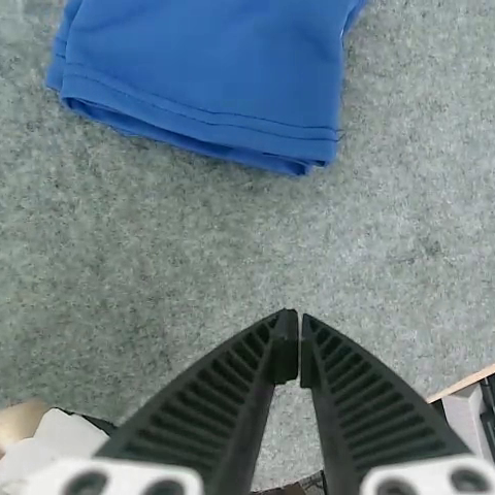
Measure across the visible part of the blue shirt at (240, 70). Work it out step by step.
Physical size ≈ 14.2 cm
Edges: (57, 34), (340, 90)
Size in the image = sqrt((340 - 57)^2 + (90 - 34)^2) = 288 px
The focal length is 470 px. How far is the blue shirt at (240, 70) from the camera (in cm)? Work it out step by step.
Depth = focal length * physical size / size in the image = 470 * 14.2 / 288 = 23.2 cm
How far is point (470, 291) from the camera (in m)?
0.340
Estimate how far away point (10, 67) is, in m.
0.232
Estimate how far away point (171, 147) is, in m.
0.261
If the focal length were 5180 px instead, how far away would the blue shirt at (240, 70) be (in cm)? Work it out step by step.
Depth = focal length * physical size / size in the image = 5180 * 14.2 / 288 = 255.4 cm
